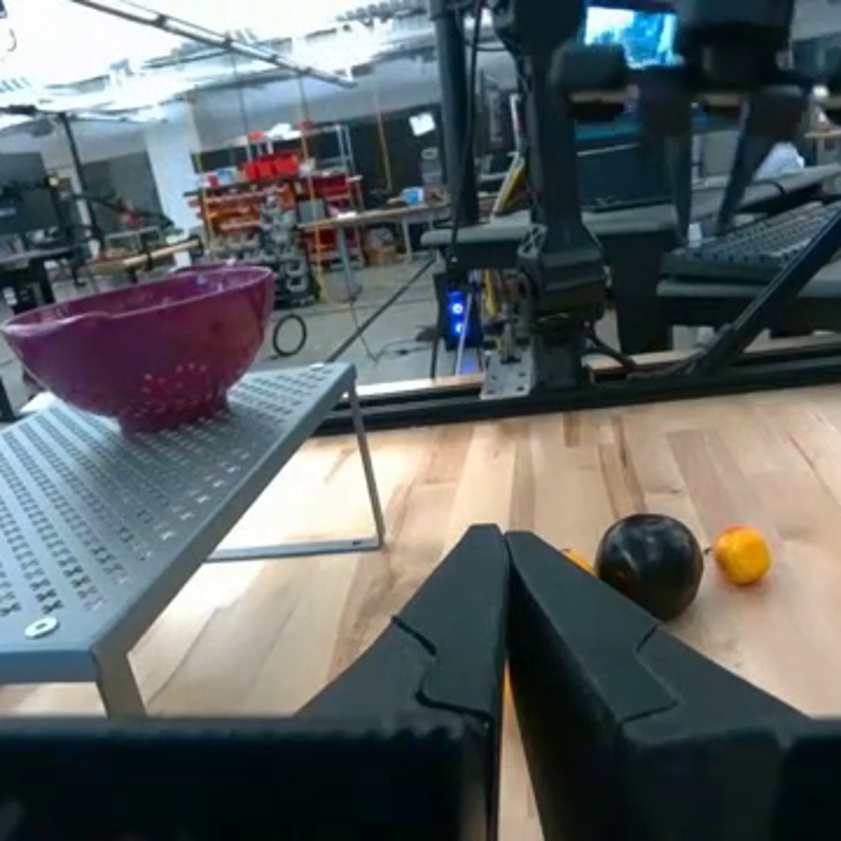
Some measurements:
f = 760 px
To reach the dark ball from the image centre, should the gripper move towards or away from the image's left edge?
Options: towards | away from
away from
When adding a border on one side to centre the dark ball, which side gets the border, right or left?
Options: right | left
right
